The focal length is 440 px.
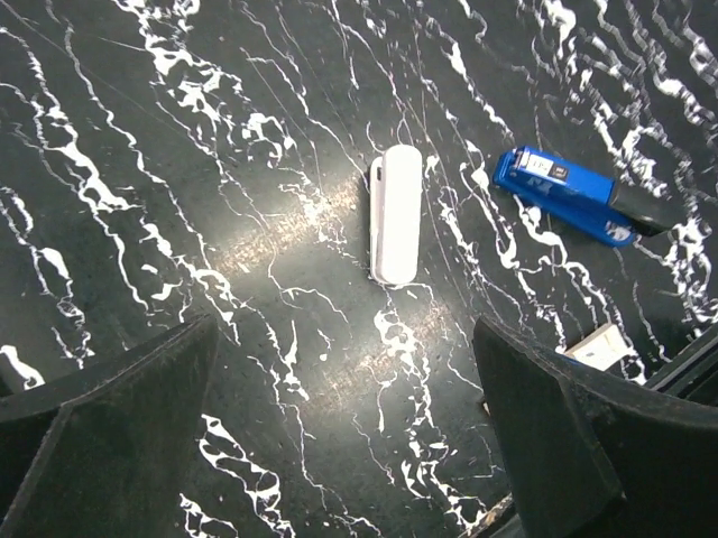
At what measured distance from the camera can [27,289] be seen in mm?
312

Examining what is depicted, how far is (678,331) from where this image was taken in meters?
0.437

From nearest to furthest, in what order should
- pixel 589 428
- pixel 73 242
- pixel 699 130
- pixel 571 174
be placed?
pixel 589 428, pixel 73 242, pixel 571 174, pixel 699 130

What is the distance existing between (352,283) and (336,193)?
7.6 centimetres

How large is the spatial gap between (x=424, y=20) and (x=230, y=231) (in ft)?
0.841

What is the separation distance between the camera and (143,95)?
1.101ft

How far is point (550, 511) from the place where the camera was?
0.308 feet

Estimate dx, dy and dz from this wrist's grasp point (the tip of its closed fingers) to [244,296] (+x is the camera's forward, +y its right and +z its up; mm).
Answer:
(196, -82, -1)

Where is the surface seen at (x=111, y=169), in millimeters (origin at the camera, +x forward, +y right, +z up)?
(328, -180, 77)

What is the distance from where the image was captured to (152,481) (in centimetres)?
10.1

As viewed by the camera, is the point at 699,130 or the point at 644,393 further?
the point at 699,130

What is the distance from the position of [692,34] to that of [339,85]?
1.287ft

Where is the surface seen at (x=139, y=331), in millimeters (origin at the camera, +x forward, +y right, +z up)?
(327, -158, -44)

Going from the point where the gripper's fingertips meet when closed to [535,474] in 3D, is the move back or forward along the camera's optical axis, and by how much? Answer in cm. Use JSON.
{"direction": "back", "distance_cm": 4.8}

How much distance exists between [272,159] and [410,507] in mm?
310

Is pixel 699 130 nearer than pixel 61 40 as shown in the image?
No

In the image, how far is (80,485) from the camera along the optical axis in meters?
0.074

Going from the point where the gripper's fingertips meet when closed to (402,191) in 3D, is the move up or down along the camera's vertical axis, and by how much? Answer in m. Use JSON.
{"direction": "up", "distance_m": 0.079}

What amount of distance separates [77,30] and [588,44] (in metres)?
0.455

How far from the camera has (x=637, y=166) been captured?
43.5 centimetres

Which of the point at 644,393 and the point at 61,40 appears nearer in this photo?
the point at 644,393

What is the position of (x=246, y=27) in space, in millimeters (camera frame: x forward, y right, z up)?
(356, -85, 200)

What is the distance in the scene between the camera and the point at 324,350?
0.357m

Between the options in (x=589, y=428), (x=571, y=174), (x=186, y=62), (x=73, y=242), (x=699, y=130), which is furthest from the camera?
(x=699, y=130)

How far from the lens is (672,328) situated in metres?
0.435

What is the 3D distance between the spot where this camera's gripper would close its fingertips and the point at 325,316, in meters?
0.211

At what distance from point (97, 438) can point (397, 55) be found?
0.387 meters
